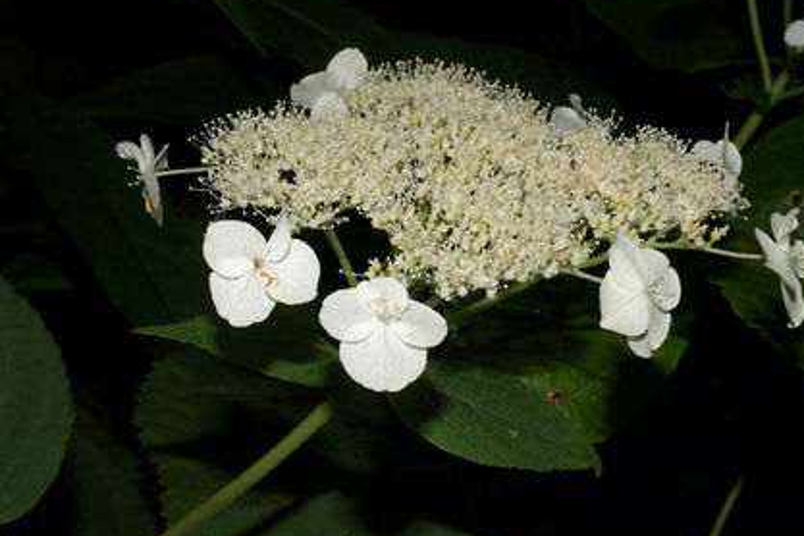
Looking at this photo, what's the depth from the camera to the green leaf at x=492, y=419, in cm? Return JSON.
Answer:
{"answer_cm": 25.0}
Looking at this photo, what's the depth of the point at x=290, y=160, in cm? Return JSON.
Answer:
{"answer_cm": 25.4}
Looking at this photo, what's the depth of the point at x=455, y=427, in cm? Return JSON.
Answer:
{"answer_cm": 24.9}
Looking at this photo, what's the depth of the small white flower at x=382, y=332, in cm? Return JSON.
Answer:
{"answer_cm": 23.4}
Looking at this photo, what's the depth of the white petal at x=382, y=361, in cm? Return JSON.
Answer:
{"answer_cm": 23.3}
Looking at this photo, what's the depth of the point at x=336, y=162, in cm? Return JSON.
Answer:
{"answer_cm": 25.2}
